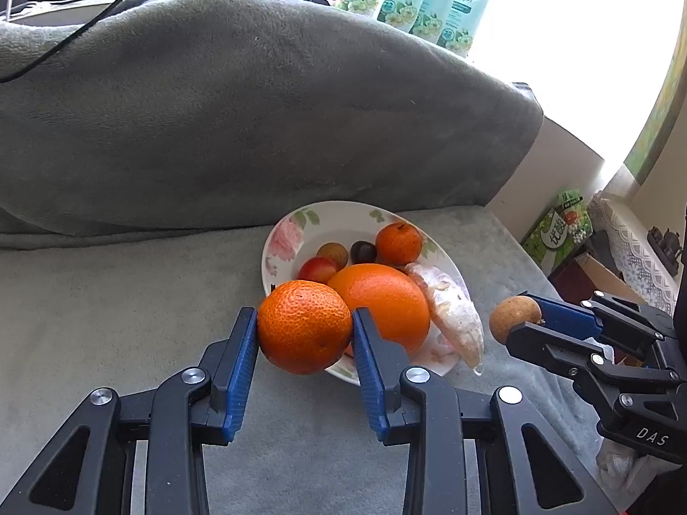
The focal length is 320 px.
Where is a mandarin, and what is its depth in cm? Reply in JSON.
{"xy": [304, 326], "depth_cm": 10.2}
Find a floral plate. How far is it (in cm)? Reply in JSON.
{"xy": [284, 243], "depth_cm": 24.4}
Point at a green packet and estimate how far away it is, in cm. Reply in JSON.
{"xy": [560, 228], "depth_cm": 57.6}
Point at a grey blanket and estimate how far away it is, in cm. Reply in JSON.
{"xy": [56, 330], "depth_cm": 16.0}
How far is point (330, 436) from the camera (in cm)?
16.7
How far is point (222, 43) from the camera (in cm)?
15.6
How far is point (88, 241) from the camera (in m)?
0.221
